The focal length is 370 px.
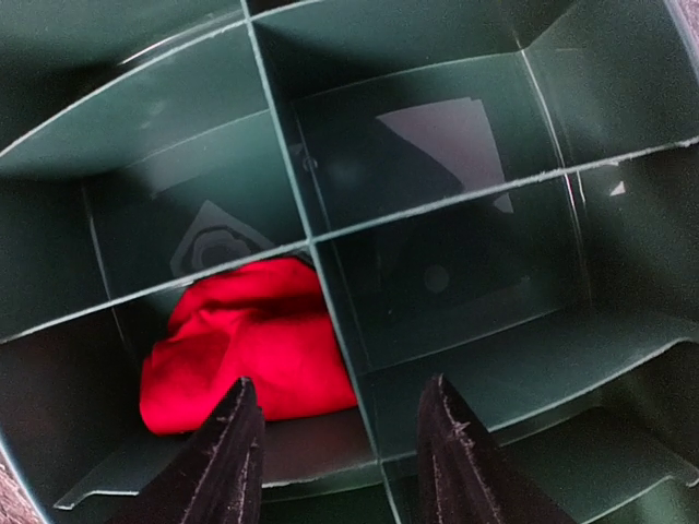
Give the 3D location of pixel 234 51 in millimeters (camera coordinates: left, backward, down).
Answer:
(29, -90, -59)

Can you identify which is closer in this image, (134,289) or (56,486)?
(56,486)

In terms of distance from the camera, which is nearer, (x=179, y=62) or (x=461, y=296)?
(x=179, y=62)

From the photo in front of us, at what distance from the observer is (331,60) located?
0.116 metres

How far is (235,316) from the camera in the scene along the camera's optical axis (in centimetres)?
13.6

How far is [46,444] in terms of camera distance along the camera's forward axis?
93mm

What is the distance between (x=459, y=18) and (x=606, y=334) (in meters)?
0.118

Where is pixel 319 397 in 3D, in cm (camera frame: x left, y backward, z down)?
(0.6, -11.3, 4.3)

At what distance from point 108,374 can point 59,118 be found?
110mm

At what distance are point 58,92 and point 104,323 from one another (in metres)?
0.112

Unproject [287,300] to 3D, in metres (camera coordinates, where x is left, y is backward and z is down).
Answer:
(0.020, -0.144, 0.015)

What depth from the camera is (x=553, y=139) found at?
14.3 cm

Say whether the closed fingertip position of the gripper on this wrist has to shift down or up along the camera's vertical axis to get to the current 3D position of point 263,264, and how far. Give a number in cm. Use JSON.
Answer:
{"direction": "up", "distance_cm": 2.9}

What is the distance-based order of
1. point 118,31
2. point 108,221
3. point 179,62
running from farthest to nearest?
point 108,221 > point 118,31 > point 179,62

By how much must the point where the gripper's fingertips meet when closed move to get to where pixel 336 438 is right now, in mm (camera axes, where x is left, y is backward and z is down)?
(2, -22, 22)

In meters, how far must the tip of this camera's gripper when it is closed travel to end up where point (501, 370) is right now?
0.064

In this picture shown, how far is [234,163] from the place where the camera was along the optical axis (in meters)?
0.149

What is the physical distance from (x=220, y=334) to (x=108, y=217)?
0.271ft

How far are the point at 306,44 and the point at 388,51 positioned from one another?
0.117 feet

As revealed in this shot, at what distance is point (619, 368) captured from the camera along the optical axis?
84 mm

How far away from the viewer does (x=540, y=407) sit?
0.084 meters

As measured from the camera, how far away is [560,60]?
11.6cm

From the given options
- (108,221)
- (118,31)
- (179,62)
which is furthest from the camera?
(108,221)

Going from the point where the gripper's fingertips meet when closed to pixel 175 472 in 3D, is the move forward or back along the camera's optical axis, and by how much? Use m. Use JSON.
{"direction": "back", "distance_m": 0.034}

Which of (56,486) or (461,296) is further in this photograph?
(461,296)

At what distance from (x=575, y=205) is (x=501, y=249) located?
0.043m

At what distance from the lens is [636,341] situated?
93mm
